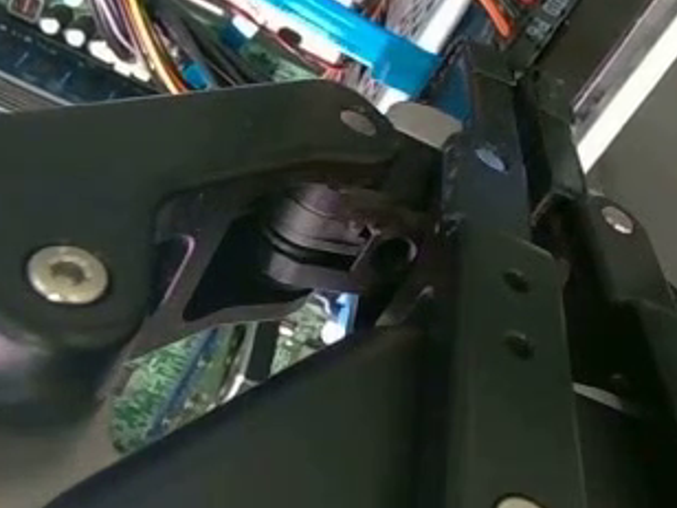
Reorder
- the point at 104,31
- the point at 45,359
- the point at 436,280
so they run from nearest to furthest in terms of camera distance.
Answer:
the point at 45,359, the point at 436,280, the point at 104,31

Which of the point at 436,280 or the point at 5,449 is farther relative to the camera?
the point at 436,280

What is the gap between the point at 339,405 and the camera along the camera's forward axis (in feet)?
0.250

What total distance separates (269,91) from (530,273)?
39mm

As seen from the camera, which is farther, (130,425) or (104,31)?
(130,425)

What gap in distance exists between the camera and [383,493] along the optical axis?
0.071 metres

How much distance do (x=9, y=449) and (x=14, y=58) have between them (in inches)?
10.29

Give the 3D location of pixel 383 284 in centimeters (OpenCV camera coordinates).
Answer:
(0.6, 0.4, 11.4)

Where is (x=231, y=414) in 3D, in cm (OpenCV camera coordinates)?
(-0.8, 1.3, 7.2)

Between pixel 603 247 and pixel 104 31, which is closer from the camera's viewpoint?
pixel 603 247

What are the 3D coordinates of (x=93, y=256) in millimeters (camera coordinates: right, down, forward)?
(-20, 0, 76)

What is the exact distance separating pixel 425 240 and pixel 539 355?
27 mm

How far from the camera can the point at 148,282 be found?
0.076 m

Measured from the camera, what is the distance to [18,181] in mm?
79

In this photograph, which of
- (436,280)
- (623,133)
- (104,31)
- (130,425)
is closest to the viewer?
(436,280)

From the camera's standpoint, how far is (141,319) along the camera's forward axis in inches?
2.92

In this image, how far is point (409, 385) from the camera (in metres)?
0.081

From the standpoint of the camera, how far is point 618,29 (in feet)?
0.520

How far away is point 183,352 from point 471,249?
13.18 inches

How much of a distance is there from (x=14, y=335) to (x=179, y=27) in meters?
0.208

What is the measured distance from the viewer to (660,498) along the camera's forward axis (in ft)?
0.265

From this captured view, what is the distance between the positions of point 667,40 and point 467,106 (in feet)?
0.176

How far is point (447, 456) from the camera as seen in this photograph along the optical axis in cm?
6.8
